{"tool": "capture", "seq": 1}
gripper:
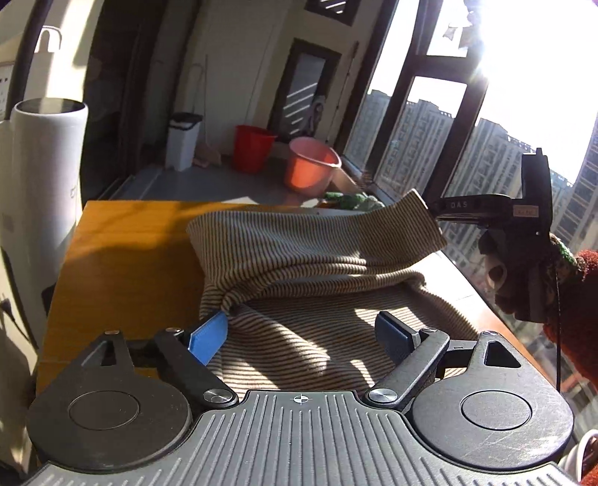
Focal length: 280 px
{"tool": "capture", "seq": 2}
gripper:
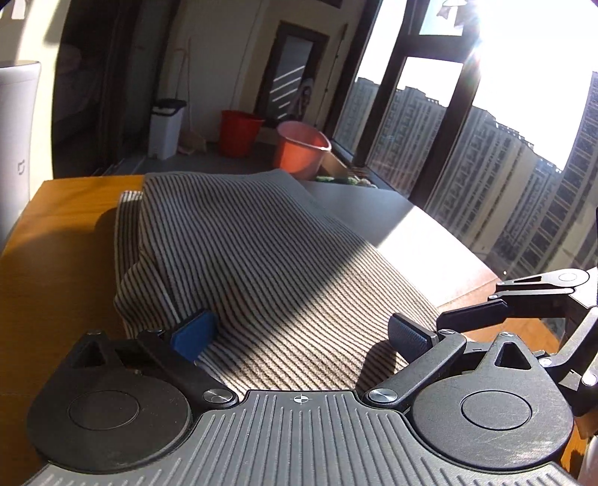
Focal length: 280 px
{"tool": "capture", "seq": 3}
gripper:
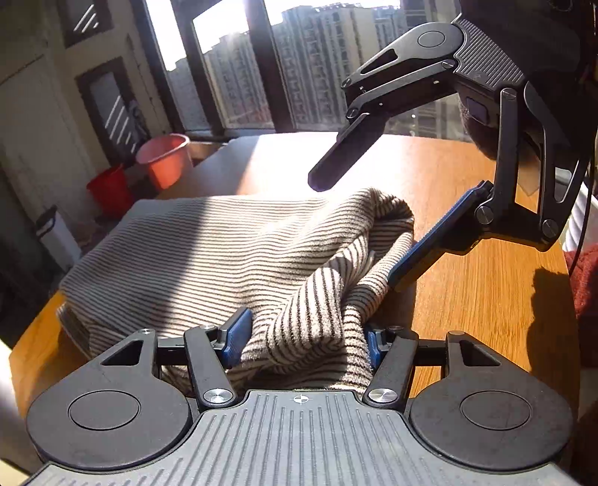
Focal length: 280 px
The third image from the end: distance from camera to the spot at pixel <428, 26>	1266 millimetres
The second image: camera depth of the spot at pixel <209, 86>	1827 millimetres
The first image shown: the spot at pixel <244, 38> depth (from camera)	1757 millimetres
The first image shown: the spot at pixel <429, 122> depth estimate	1425 millimetres
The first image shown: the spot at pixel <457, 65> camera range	1112 millimetres
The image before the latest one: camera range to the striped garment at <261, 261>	165 millimetres
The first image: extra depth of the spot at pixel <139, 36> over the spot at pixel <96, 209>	646 millimetres
